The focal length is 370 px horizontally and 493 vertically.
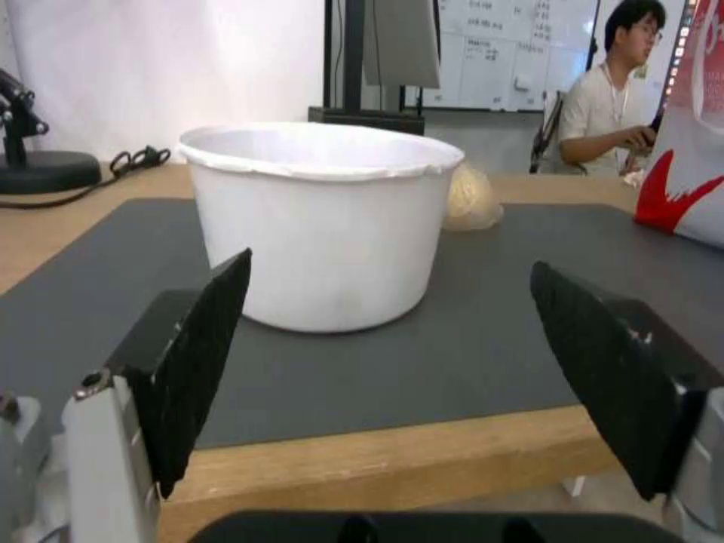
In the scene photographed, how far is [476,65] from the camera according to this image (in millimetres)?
2711

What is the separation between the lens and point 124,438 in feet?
0.217

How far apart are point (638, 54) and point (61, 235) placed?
2.436 metres

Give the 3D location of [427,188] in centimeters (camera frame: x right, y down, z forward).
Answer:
(4.3, -4.1, 23.8)

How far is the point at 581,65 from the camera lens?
2883mm

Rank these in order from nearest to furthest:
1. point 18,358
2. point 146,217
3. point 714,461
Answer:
point 714,461, point 18,358, point 146,217

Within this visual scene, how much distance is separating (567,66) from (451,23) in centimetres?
102.9

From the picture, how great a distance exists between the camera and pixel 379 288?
248mm

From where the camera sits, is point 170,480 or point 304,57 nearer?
point 170,480

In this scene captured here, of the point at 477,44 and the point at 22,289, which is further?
the point at 477,44

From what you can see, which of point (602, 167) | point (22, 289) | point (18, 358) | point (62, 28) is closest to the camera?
point (18, 358)

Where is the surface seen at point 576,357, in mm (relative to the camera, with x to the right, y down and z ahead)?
(61, 18, 102)

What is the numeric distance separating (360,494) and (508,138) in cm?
332.3

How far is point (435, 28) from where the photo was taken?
1.610 metres

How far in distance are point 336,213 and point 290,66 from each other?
23.80 inches

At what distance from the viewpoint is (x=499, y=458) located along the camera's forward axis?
192mm

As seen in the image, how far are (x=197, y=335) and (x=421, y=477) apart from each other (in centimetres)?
13.2

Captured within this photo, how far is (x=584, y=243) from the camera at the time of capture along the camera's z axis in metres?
0.462

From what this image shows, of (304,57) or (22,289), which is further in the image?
(304,57)

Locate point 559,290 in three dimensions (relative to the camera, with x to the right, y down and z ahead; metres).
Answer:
(0.060, 0.004, 0.110)

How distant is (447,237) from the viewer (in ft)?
1.444

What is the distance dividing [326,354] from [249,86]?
0.612 m

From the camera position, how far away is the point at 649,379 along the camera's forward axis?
79mm
